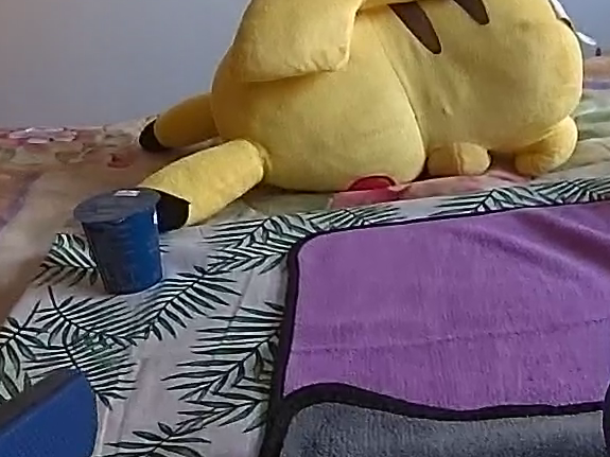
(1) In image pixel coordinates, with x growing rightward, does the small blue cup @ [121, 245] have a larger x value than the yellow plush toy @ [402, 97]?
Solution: No
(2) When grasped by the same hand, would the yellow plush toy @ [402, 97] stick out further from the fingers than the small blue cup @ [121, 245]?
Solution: Yes
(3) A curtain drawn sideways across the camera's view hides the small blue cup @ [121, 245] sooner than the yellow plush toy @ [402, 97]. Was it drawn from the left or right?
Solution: Left
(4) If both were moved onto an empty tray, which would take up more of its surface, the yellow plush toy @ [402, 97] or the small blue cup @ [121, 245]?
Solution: The yellow plush toy
